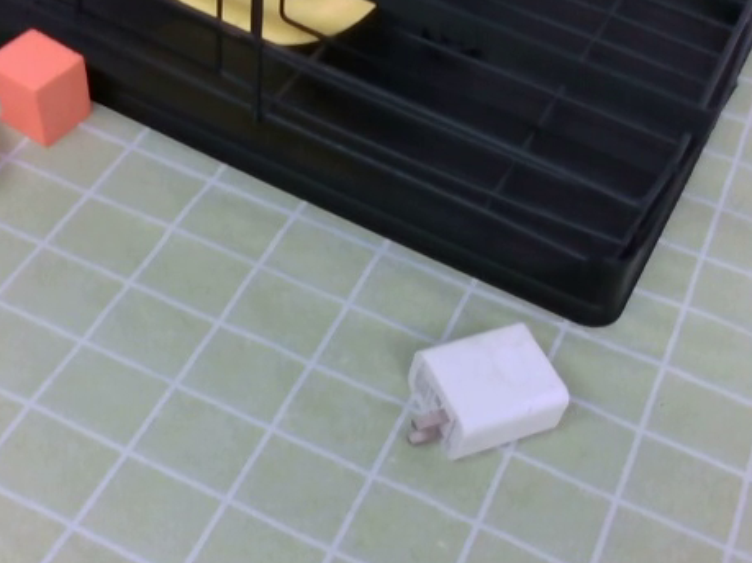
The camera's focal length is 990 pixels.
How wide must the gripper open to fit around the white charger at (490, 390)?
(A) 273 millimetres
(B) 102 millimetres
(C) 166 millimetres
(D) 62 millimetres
D
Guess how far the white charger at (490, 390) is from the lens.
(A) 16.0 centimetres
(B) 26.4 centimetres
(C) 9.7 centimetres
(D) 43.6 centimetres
D
